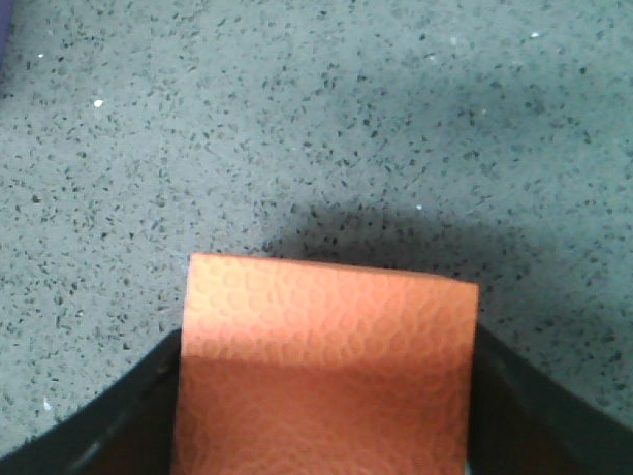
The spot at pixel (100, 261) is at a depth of 191 millimetres.
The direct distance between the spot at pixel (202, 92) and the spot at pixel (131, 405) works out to 142 millimetres.
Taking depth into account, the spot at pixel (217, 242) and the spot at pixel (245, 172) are 28 millimetres apart.
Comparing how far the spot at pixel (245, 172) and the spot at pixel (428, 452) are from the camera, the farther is the spot at pixel (245, 172).
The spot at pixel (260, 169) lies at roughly 187 millimetres from the camera.
